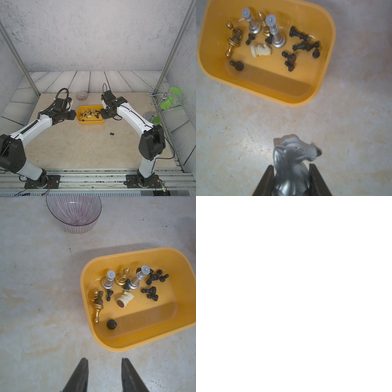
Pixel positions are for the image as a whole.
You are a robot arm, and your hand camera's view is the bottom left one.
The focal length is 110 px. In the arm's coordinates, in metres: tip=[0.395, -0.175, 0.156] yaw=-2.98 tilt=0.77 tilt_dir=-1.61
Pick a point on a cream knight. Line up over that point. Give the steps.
Cream knight: pixel (125, 298)
Where the gripper would land: (88, 343)
Offset right in the picture ≈ 0.078 m
Offset up in the picture ≈ 0.090 m
Picture right, in the arm's axes = (cos(yaw), sin(yaw)) = (cos(-2.98), sin(-2.98)) = (-0.987, -0.161)
Picture up, in the arm's axes = (-sin(yaw), cos(yaw)) = (0.161, -0.987)
Move = offset right · picture right + offset up · picture up = 0.078 · (-0.987, -0.161) + 0.090 · (0.161, -0.987) = (-0.062, -0.101) m
Goal = tip + move = (0.395, -0.175) + (-0.062, -0.101) = (0.333, -0.276) m
Length of the move = √((-0.062)² + (-0.101)²) = 0.119 m
Lined up before the move (within 0.02 m)? 0.119 ≥ 0.02, so no
